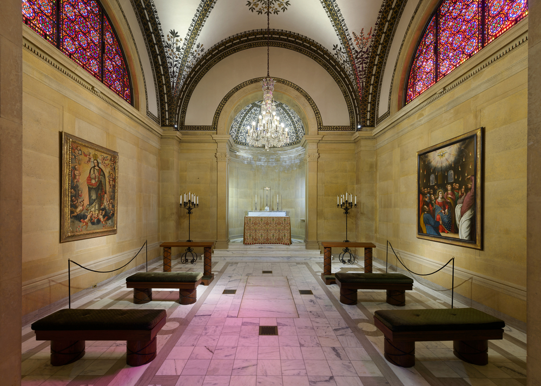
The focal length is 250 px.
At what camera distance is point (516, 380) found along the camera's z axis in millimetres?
2912

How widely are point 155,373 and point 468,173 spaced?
20.0ft

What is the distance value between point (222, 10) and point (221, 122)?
379 cm

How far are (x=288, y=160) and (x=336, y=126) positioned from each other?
3671mm

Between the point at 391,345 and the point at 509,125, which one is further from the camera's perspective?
the point at 509,125

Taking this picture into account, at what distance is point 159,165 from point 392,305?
881cm

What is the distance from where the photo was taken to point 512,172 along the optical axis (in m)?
4.14

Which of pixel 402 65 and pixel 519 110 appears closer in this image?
pixel 519 110

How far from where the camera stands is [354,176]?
10.3 metres

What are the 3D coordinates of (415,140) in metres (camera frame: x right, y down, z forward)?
(3.91, -1.41, 6.82)

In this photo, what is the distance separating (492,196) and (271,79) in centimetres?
634

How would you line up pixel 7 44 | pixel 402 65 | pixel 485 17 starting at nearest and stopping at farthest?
pixel 7 44, pixel 485 17, pixel 402 65

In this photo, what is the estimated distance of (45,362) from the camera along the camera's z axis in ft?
10.5

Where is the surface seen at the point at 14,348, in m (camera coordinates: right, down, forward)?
(-2.13, 1.29, 2.10)

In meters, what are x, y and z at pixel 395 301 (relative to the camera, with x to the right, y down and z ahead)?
(2.50, 2.17, 5.07)

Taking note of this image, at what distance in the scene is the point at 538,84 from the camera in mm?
2137

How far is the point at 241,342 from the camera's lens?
3.71 metres

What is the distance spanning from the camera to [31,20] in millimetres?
4512

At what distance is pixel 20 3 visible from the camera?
2119 millimetres

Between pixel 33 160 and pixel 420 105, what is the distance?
334 inches

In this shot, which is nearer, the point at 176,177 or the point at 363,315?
the point at 363,315

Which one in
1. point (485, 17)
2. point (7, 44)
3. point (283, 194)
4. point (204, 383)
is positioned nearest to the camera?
point (7, 44)

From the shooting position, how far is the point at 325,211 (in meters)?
10.3
